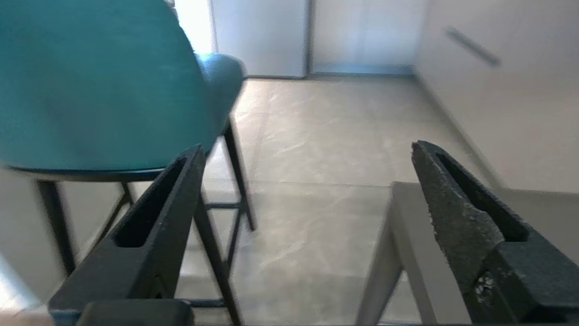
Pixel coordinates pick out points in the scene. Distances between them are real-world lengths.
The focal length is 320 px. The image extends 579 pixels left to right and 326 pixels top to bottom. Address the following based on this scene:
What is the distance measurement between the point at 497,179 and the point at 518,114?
0.854 feet

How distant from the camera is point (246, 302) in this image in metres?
0.867

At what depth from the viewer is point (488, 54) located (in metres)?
1.259

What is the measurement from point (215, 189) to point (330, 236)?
0.496 metres

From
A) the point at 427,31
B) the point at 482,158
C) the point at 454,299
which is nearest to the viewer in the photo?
the point at 454,299

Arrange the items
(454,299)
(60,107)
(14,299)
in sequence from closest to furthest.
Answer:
(454,299)
(60,107)
(14,299)

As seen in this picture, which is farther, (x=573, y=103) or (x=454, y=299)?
(x=573, y=103)

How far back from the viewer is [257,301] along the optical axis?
86.7 centimetres

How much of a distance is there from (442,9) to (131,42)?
5.948ft

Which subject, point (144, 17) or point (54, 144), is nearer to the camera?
point (144, 17)

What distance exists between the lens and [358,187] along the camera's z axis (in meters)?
1.267

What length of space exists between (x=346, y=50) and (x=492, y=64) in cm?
104.9

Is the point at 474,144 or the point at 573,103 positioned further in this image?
the point at 474,144

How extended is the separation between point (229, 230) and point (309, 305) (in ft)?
1.220

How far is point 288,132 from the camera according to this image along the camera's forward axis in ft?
5.262

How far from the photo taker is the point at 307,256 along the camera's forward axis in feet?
3.247

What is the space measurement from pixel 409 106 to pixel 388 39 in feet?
1.703

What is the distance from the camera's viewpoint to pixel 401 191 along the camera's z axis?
1.364 ft

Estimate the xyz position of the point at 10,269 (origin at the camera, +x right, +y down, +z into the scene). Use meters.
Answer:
(-0.682, 0.260, 0.744)

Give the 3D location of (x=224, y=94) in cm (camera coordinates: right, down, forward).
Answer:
(-11.9, -12.4, 57.0)

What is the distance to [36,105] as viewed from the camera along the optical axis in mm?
373

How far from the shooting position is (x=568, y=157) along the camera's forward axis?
34.19 inches

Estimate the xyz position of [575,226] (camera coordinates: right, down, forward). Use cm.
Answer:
(32.6, 7.3, 35.8)
